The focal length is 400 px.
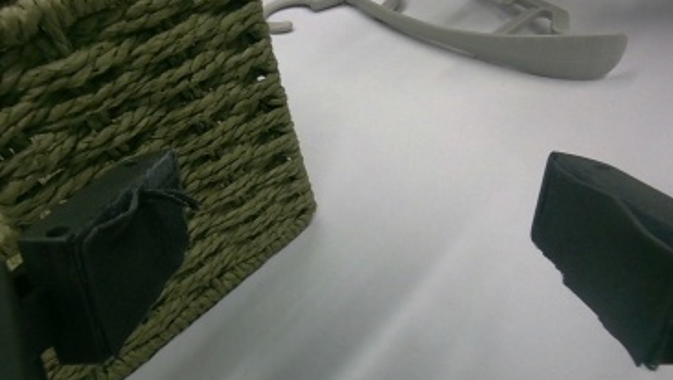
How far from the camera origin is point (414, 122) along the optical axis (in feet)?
0.76

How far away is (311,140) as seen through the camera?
0.761ft

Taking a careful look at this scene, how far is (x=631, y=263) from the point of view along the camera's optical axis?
0.07 m

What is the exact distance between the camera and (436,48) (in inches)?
11.35

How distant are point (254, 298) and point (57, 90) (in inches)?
4.04

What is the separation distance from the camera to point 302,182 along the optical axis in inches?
6.64

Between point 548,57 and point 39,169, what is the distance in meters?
0.26

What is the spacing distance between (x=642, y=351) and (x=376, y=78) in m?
0.23

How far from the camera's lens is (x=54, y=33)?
8.7 centimetres

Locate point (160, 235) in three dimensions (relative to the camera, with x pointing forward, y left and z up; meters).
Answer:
(0.082, 0.036, -0.009)

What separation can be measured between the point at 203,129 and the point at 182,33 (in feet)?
0.10

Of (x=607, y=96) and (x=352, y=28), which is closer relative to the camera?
(x=607, y=96)

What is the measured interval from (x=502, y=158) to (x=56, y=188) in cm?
18.6

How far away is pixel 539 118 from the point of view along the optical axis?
8.62 inches

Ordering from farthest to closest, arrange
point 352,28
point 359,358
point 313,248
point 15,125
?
1. point 352,28
2. point 313,248
3. point 359,358
4. point 15,125

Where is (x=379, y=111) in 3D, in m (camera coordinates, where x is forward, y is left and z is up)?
(0.243, -0.026, 0.048)

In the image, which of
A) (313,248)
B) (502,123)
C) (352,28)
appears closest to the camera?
(313,248)

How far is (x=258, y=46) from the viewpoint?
0.408ft

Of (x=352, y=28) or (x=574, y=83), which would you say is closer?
(x=574, y=83)

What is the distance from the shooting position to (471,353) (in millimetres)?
137

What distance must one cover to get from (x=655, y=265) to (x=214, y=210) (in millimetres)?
124

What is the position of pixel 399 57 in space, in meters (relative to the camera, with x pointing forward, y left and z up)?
(0.285, -0.045, 0.095)
